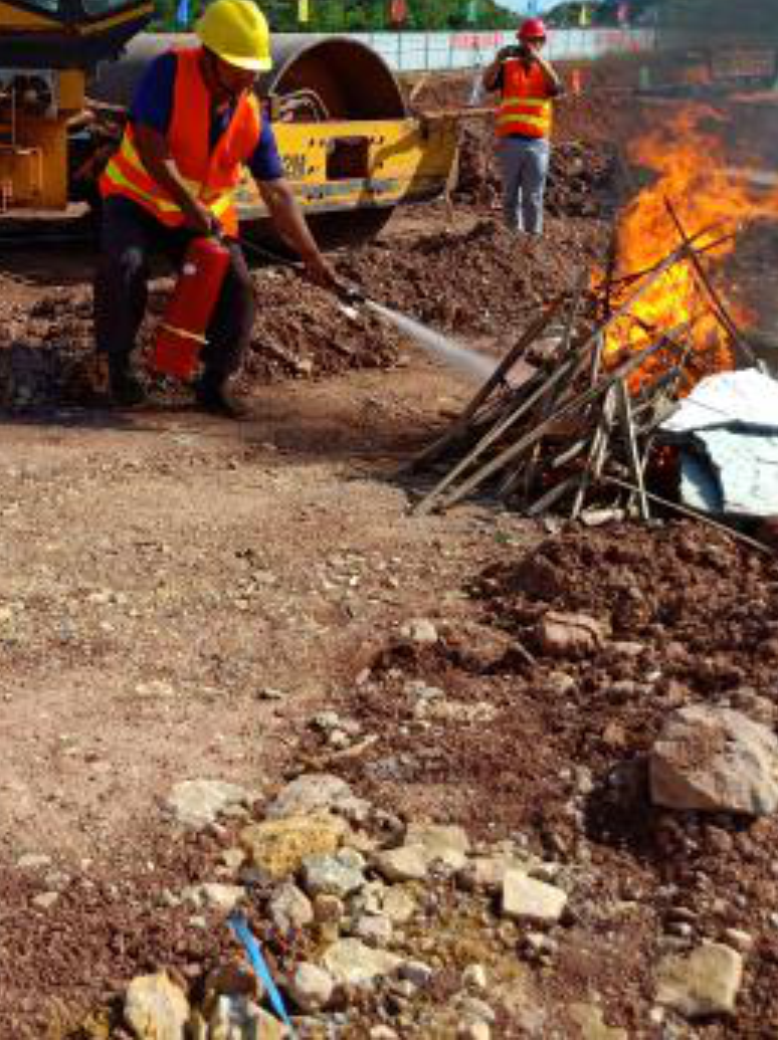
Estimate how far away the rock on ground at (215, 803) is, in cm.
308.0
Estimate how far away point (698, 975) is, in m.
2.572
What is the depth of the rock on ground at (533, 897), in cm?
274.5
